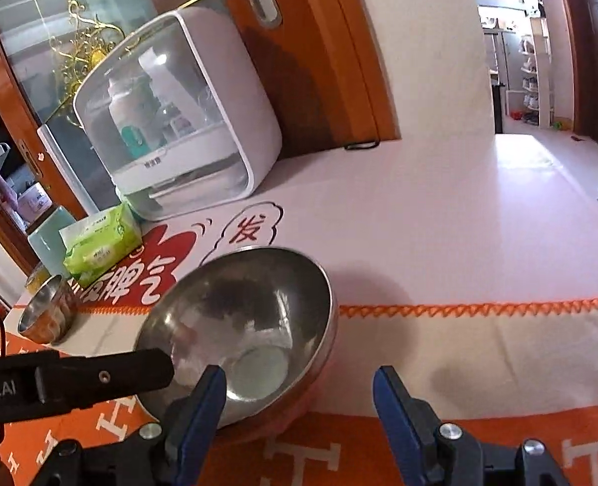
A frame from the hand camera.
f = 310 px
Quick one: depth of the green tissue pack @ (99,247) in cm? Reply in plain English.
39.5 centimetres or so.
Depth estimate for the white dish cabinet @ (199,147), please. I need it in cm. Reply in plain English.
It's 35.8 centimetres away.
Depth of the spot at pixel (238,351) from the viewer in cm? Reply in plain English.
Close to 19.3 centimetres.
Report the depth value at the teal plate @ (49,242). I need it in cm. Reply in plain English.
I'd say 43.1 centimetres.
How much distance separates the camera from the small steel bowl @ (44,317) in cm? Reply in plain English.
It's about 28.5 centimetres away.
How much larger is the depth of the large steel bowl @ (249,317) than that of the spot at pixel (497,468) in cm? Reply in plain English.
It's 14.4 centimetres farther away.
